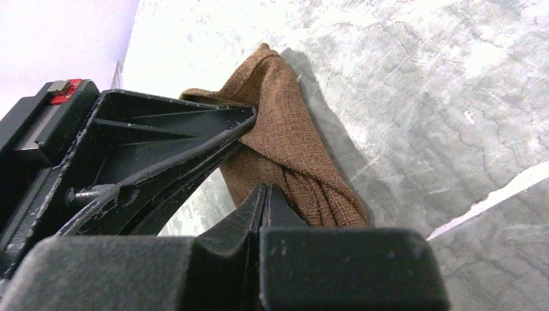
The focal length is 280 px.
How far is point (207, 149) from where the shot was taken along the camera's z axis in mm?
136

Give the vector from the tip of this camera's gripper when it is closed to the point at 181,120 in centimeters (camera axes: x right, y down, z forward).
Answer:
(-4.7, -3.7, 0.2)

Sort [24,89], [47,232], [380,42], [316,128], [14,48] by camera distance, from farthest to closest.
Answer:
[24,89]
[14,48]
[316,128]
[380,42]
[47,232]

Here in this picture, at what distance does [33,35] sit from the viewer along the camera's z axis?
18.07 inches

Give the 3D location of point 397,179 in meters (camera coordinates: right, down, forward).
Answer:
(0.047, 0.010, 0.110)

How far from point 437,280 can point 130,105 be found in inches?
6.23

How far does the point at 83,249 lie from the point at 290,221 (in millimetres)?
64

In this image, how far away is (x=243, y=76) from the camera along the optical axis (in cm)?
15.4

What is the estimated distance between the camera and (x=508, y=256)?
0.083m

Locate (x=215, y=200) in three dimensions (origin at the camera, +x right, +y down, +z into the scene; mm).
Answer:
(-51, 37, 224)

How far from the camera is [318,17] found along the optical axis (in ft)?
0.482

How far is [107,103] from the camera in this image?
5.57 inches

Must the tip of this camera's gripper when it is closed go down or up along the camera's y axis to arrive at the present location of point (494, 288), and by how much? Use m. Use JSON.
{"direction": "down", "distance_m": 0.022}

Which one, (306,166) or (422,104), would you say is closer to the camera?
(422,104)

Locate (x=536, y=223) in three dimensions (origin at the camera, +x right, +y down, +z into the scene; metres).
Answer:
(0.073, 0.020, 0.079)

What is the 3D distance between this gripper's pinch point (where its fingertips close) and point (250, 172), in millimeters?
17

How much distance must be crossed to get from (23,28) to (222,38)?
0.436m

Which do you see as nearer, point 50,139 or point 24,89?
point 50,139

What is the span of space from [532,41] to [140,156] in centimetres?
15.4

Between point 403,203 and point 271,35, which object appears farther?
point 271,35

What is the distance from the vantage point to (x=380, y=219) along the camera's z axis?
0.377 feet

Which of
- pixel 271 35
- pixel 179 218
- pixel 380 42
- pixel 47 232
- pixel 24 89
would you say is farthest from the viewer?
pixel 24 89

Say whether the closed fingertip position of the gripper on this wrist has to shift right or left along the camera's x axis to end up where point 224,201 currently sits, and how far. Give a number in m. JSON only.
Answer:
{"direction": "left", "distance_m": 0.036}

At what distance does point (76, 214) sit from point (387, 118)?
12.8 centimetres

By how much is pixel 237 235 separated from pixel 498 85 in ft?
0.300

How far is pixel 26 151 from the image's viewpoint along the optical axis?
106 mm

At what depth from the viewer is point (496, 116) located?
0.284ft
